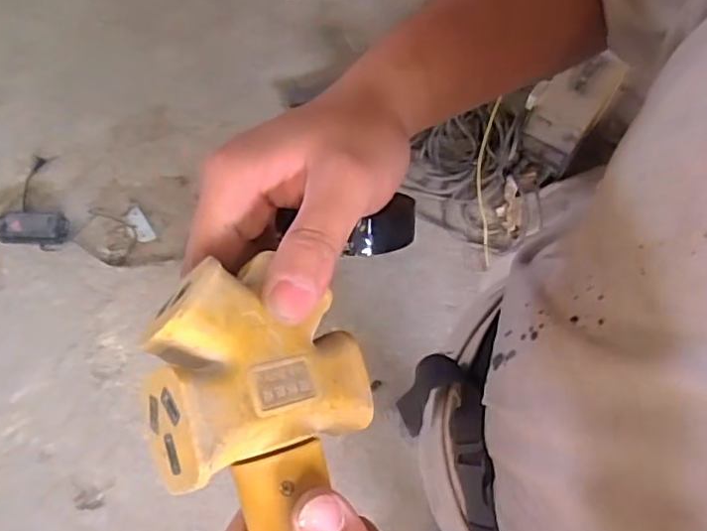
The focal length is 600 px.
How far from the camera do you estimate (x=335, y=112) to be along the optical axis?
25.9 centimetres

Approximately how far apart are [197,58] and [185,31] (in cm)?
10.9

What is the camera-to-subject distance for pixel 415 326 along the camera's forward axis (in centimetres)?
159.9

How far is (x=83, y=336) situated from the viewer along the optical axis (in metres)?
1.654

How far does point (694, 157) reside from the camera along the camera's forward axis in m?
0.242

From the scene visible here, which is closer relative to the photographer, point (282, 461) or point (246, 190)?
point (282, 461)

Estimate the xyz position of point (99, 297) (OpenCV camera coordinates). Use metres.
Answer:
(-0.701, 0.088, 1.694)

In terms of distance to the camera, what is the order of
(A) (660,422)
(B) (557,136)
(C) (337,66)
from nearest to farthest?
(A) (660,422), (B) (557,136), (C) (337,66)

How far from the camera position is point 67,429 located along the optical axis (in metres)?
1.547

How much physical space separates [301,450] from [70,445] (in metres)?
1.513

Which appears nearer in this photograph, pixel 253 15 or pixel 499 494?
pixel 499 494

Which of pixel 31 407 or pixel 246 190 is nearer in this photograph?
pixel 246 190

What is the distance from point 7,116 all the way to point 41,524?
4.010ft

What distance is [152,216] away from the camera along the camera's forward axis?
5.874ft

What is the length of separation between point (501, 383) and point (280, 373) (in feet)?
0.591

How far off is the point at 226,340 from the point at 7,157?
1973 millimetres

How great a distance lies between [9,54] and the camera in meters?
1.980

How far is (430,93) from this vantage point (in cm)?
31.3

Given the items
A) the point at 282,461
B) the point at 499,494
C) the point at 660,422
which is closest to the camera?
the point at 282,461

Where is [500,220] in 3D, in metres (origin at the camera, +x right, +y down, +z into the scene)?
(0.425, -0.129, 1.735)

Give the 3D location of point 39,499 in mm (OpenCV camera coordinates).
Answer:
(-757, 564, 1482)

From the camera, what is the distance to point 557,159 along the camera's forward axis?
1696 millimetres

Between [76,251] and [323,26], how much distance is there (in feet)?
3.591
